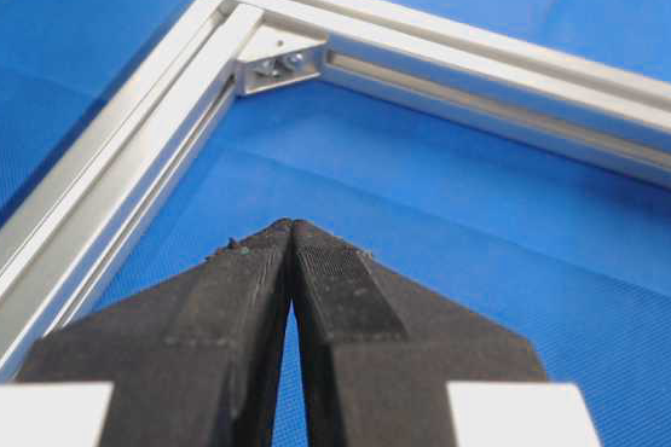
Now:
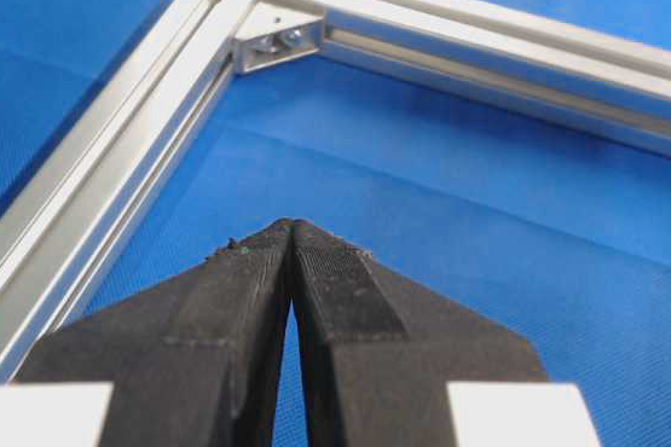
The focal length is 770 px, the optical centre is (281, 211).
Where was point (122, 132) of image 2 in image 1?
[122, 150]
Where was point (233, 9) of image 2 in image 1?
[236, 31]
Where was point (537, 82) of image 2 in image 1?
[536, 111]
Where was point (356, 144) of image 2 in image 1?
[355, 168]
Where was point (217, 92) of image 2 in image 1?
[218, 112]
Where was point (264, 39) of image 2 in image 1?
[265, 62]
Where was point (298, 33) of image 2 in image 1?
[299, 57]
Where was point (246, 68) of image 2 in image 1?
[247, 90]
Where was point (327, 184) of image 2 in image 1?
[325, 207]
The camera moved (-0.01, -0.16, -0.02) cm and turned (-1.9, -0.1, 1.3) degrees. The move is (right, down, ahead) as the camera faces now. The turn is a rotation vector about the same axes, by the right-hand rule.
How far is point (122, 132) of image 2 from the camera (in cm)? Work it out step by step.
Match in image 1: (122, 150)
Lens distortion: small
With the camera's turn undone = (122, 150) rotated by (1.9, 0.1, -1.3) degrees = (121, 128)
Disparity in y = 128 - 132 = -4 px, too small to triangulate
Depth ≈ 28.1 cm
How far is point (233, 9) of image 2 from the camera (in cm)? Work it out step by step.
Match in image 1: (236, 31)
Lens distortion: small
With the camera's turn undone = (236, 31) rotated by (1.9, 0.1, -1.3) degrees = (233, 5)
Disparity in y = 5 - 9 = -4 px, too small to triangulate
Depth ≈ 31.4 cm
